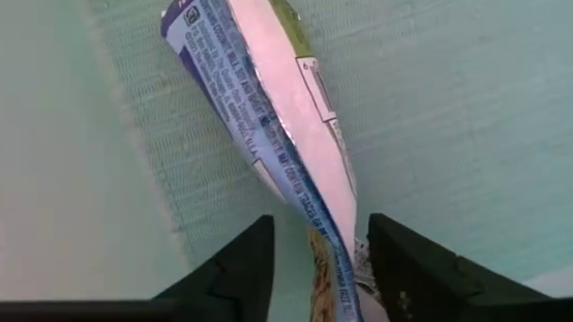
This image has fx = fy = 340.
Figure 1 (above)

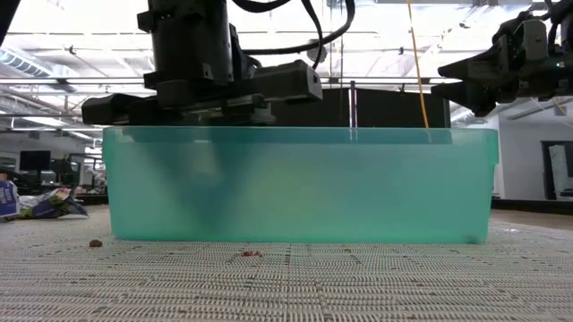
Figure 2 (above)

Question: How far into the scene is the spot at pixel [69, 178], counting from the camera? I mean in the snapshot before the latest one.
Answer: 121 mm

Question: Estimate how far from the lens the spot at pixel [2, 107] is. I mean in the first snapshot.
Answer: 118 mm

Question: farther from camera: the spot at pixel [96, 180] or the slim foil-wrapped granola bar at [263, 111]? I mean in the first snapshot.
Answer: The spot at pixel [96, 180]

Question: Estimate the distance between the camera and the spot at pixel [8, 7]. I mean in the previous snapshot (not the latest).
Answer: 113 mm

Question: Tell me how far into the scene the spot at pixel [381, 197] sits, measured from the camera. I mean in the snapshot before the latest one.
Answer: 123 mm

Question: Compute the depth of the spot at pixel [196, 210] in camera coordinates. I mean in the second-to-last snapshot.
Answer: 123 mm

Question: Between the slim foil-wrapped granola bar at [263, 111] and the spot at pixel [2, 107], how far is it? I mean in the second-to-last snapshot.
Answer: 100 mm

